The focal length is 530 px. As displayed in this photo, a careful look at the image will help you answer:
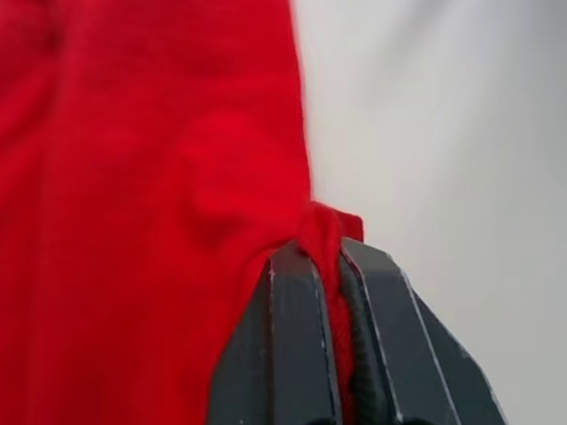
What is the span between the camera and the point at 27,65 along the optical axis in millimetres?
182

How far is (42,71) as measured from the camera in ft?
0.595

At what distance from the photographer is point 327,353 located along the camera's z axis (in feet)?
0.202

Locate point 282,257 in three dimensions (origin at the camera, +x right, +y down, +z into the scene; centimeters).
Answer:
(0.0, 0.7, 7.7)

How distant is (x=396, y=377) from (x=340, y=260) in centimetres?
2.2

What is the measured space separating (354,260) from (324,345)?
16 millimetres

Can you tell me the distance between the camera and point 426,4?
22.7 cm

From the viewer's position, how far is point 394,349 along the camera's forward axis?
0.062 meters

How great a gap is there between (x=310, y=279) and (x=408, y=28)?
0.576ft

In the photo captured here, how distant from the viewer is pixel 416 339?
0.209ft

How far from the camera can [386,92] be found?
19.5 centimetres

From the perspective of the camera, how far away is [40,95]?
177mm

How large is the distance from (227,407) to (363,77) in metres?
0.162

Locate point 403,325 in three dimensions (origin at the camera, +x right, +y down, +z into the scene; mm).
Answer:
(15, 14, 65)

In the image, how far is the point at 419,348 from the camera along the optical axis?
0.063 meters

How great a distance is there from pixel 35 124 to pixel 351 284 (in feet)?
0.472

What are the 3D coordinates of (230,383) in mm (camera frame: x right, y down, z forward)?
(-6, 20, 60)
